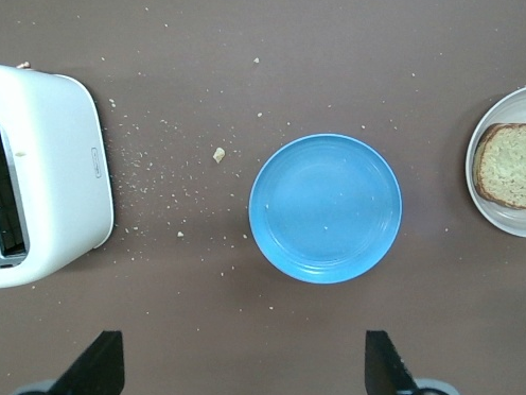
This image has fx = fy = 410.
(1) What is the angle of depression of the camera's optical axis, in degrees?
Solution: 80°
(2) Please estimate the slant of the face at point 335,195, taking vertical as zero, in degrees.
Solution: 89°
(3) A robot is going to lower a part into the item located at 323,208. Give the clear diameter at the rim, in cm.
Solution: 18 centimeters
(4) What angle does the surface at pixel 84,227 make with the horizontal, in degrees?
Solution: 90°
